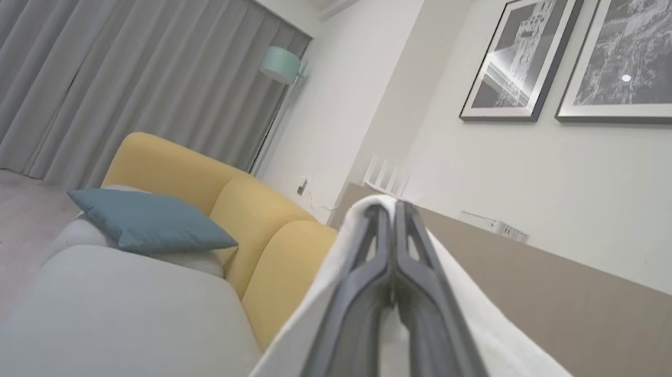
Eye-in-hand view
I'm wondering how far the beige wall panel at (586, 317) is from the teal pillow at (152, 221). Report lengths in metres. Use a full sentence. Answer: From the teal pillow at (152, 221) to the beige wall panel at (586, 317) it is 1.437 metres.
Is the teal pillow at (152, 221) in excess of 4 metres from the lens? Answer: No.
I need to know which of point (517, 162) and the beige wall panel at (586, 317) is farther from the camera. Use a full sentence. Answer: Between point (517, 162) and the beige wall panel at (586, 317), the more distant from the lens is point (517, 162).
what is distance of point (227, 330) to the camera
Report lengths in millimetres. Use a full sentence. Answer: Point (227, 330) lies at roughly 1069 millimetres from the camera.
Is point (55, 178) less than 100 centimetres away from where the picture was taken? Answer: No.
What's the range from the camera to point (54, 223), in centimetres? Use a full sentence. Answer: The estimated depth of point (54, 223) from the camera is 234.1 centimetres.
